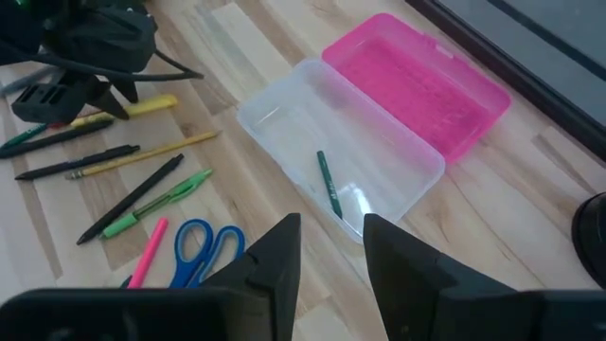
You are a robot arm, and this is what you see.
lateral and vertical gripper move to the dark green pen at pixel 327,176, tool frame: right 1.6 centimeters, then down 7.4 centimeters
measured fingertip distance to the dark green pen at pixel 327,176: 24.8 centimeters
